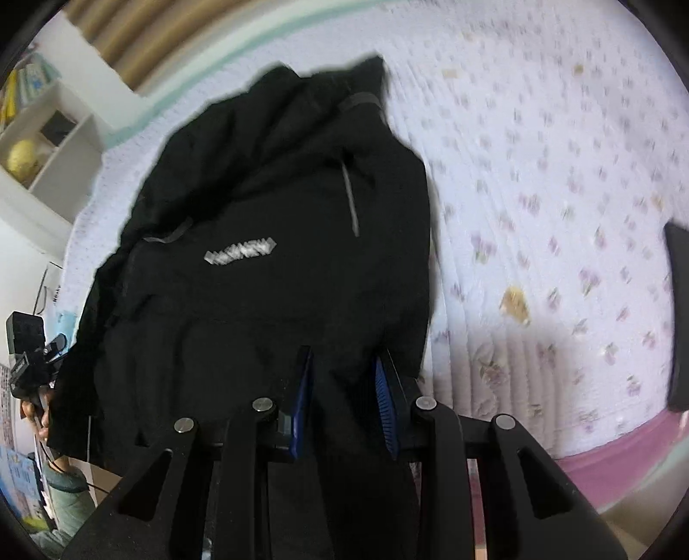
further back: the surface at 294,435 or the surface at 188,126	the surface at 188,126
further back: the surface at 274,167 or the surface at 545,304	the surface at 274,167
further back: the surface at 459,129 or the surface at 404,101	the surface at 404,101
the surface at 454,269 distance from lens	15.7 cm
straight-line distance the surface at 294,435 to the surface at 188,126	39.3 cm
direct distance the surface at 459,129–the surface at 274,167	18.1 cm
range the surface at 545,304 to the surface at 404,101	25.9 cm
